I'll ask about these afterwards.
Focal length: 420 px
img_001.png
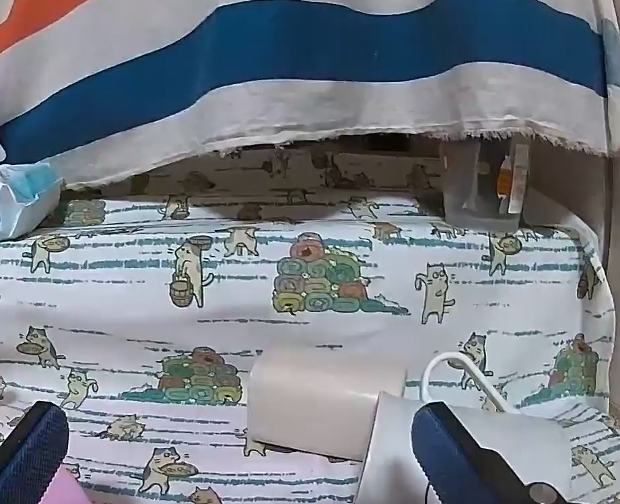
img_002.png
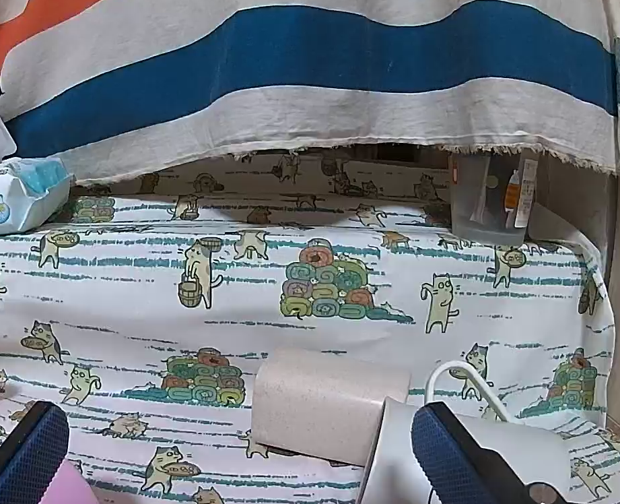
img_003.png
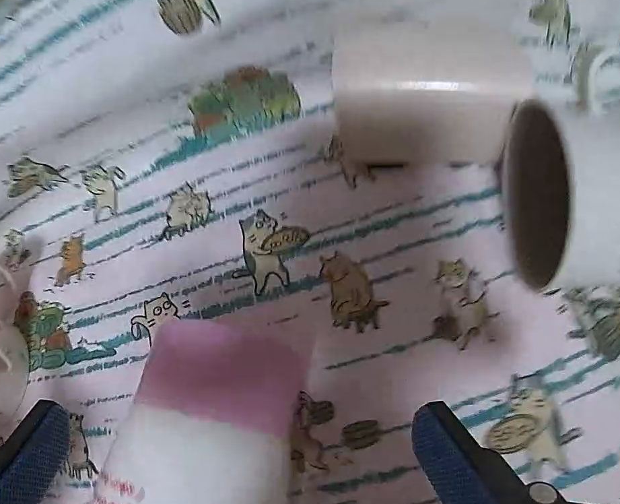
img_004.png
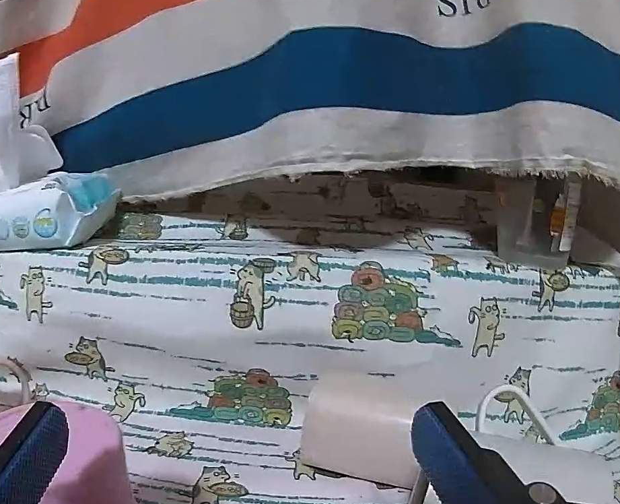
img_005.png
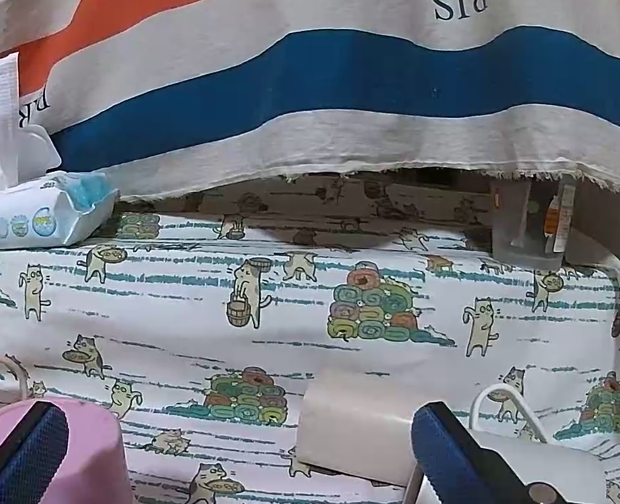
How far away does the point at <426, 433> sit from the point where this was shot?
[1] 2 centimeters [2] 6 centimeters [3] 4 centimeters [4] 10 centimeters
[4] 10 centimeters
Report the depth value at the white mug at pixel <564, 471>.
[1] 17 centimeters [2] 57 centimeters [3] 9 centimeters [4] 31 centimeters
[1] 17 centimeters
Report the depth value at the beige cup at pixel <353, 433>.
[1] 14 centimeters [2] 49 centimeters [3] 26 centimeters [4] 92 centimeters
[3] 26 centimeters
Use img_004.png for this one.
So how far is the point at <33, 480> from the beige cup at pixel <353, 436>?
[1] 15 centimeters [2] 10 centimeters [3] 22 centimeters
[3] 22 centimeters
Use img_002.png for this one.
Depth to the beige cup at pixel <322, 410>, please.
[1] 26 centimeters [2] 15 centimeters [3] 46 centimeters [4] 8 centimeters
[1] 26 centimeters
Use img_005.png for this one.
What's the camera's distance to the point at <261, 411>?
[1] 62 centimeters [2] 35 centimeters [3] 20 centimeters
[2] 35 centimeters
